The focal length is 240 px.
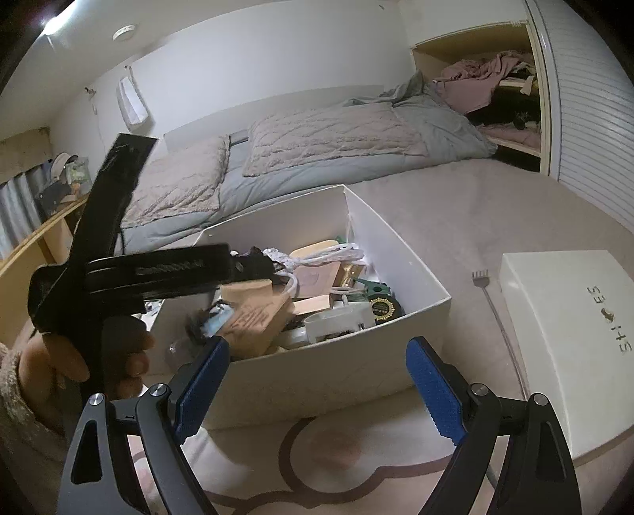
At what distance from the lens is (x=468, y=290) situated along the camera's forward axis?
1.009 feet

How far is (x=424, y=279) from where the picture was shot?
0.184 meters

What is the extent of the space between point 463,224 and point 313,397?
0.452 metres

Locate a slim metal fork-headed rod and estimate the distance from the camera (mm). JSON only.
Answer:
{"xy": [497, 313], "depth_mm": 261}

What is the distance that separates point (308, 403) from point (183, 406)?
0.145 metres

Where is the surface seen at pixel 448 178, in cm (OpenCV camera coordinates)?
(40.9, -29.9, 66.0)

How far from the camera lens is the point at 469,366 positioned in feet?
0.712

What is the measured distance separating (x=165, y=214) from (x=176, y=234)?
0.091 m

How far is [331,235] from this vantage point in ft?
1.425

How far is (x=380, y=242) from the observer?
0.928ft

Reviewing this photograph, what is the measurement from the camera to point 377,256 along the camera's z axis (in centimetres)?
31.7

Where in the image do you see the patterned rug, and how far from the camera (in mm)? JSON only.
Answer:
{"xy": [337, 448], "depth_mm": 175}

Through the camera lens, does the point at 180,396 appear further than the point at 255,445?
No

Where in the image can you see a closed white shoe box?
(567, 341)

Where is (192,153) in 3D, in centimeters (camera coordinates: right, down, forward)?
(-54.0, -50.7, 85.3)

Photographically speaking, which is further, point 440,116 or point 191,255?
point 440,116

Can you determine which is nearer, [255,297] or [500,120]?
[255,297]

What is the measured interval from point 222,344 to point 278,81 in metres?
1.240

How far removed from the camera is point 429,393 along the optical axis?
86 millimetres

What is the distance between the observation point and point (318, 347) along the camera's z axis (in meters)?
0.145
